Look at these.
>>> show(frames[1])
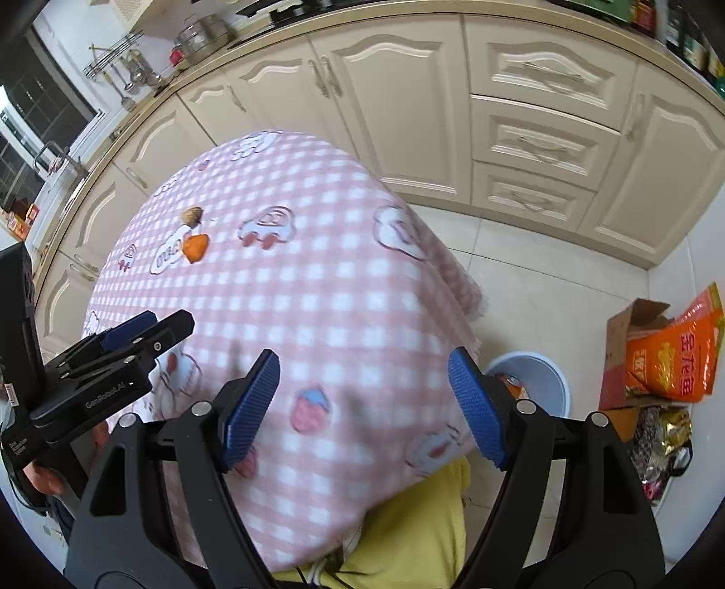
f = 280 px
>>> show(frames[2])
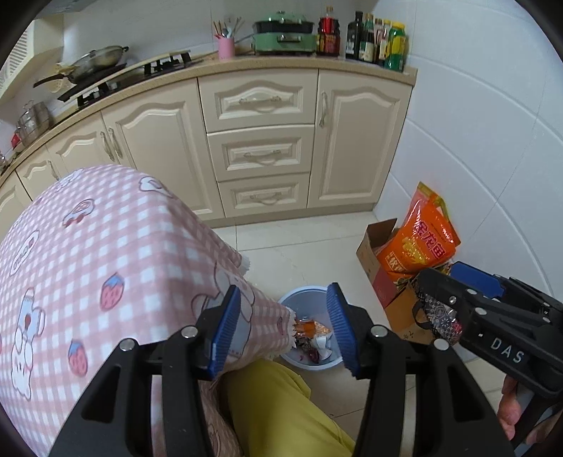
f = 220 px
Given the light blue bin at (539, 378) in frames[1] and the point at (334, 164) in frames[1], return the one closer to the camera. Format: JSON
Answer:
{"answer": "point at (334, 164) in frames[1]"}
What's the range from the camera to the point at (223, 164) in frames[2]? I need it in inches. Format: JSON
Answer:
{"answer_in": 32.6}
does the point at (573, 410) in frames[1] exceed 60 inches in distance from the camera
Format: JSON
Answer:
{"answer": false}
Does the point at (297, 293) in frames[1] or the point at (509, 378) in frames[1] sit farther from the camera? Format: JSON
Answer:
{"answer": "point at (509, 378) in frames[1]"}
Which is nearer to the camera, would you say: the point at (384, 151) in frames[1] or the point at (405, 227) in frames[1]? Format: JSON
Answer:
{"answer": "point at (405, 227) in frames[1]"}
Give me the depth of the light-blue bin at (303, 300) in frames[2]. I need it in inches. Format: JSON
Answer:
{"answer_in": 25.7}
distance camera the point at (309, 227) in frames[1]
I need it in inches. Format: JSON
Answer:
{"answer_in": 8.9}
